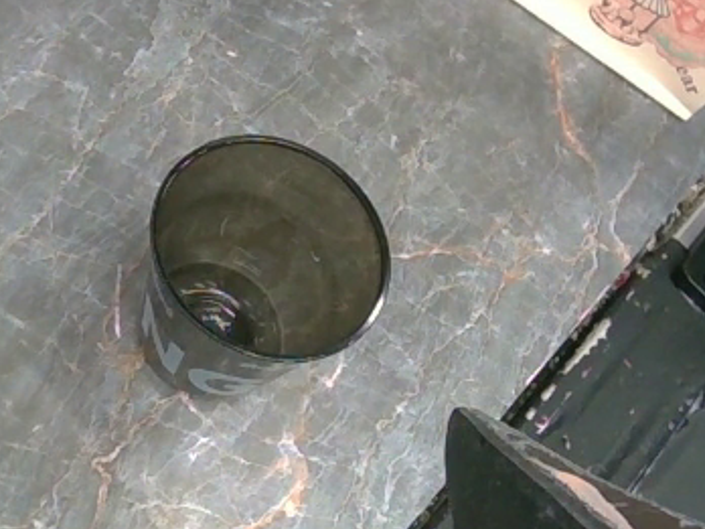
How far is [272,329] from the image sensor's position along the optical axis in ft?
1.29

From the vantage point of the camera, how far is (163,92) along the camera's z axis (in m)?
0.43

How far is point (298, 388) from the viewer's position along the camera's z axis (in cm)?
39.3

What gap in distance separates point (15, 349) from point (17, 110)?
0.392 ft

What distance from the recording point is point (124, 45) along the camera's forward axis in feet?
1.43

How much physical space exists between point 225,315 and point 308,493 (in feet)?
0.29

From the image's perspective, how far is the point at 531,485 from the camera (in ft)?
0.37

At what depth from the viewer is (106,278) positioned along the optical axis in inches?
14.88

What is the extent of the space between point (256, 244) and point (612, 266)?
218 mm

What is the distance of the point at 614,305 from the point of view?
493 mm

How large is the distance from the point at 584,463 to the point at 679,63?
252mm

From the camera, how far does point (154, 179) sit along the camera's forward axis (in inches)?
16.13

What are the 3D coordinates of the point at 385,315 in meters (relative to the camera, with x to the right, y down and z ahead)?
(0.015, 0.025, 0.429)

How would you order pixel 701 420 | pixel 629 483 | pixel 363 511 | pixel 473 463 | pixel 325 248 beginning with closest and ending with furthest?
pixel 473 463 < pixel 325 248 < pixel 363 511 < pixel 629 483 < pixel 701 420

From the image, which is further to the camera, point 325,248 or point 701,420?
point 701,420

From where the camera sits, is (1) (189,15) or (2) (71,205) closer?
(2) (71,205)

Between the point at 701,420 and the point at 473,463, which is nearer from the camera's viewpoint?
the point at 473,463

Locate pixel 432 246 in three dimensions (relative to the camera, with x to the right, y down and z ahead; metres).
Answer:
(0.039, -0.009, 0.458)

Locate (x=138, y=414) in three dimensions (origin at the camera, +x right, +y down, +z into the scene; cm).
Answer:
(-9.0, 6.3, 35.8)

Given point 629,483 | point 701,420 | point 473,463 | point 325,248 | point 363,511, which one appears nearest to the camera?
point 473,463

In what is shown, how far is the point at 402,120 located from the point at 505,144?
62mm

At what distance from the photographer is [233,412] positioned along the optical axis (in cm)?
37.6

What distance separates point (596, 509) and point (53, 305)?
0.30 m
